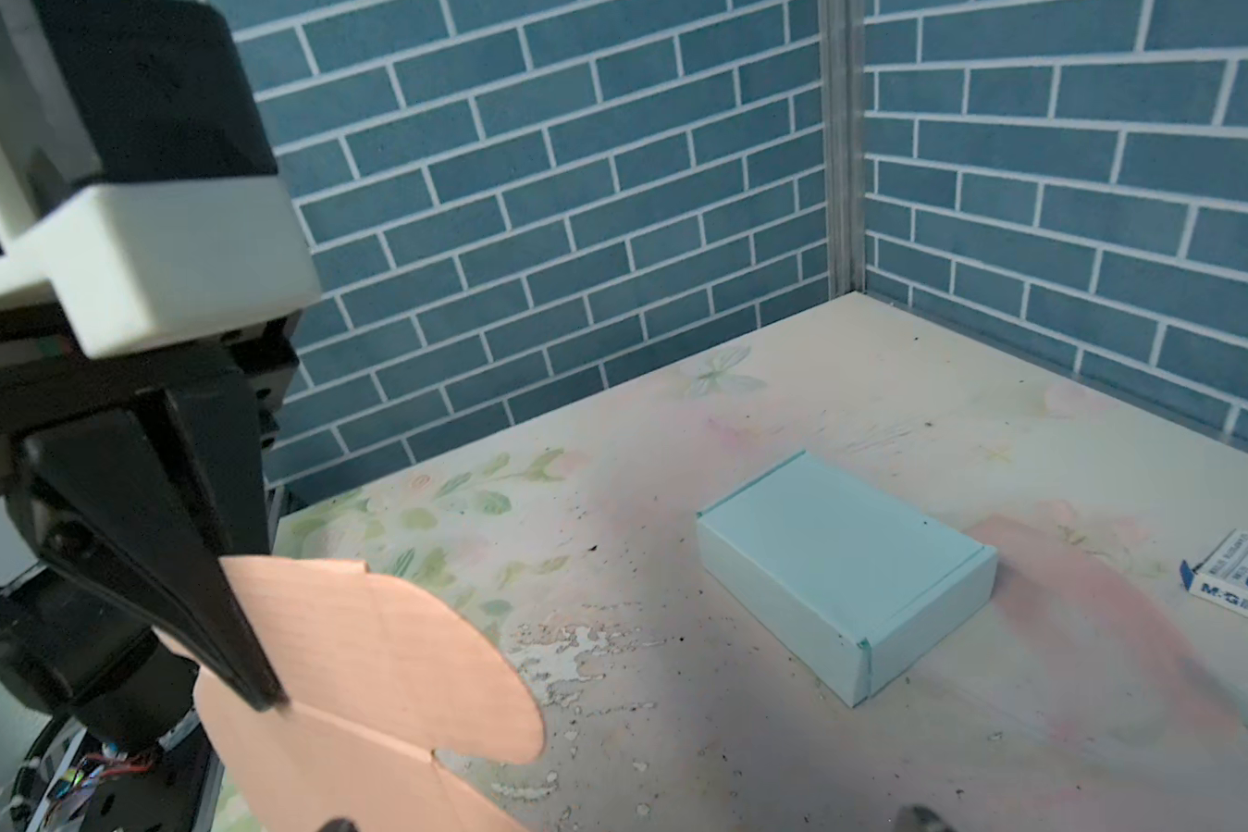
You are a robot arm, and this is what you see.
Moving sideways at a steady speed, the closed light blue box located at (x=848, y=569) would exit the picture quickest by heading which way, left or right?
Right.
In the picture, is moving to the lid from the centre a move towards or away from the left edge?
Towards.
